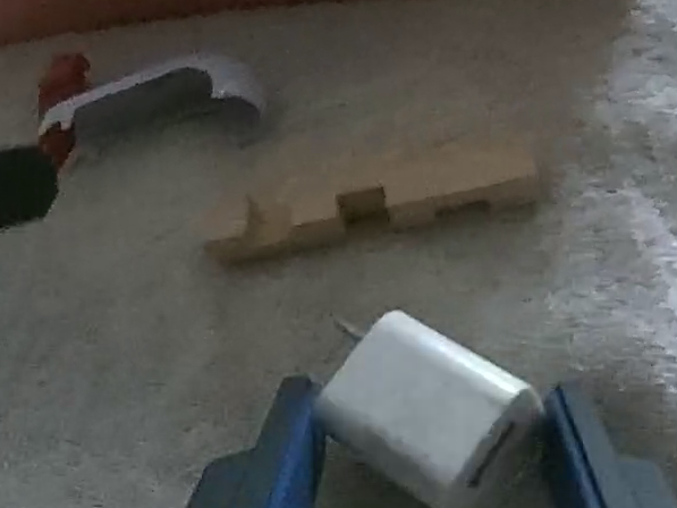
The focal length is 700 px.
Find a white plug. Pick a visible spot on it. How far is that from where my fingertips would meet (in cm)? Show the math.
Where the fingertips would meet: at (432, 414), depth ~ 12.9 cm
White plug: at (426, 432), depth ~ 10.2 cm
Ahead = object depth - fingertip depth = 10.2 - 12.9 = -2.7 cm
Right of the fingertips ~ -0.1 cm
Down from the fingertips ~ -0.5 cm
Total distance = sqrt(ahead**2 + right**2 + down**2) = sqrt((-2.7)**2 + (-0.1)**2 + (-0.5)**2) = 2.7 cm
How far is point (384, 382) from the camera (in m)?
0.109
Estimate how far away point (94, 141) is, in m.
0.199
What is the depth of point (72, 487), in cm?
13.7
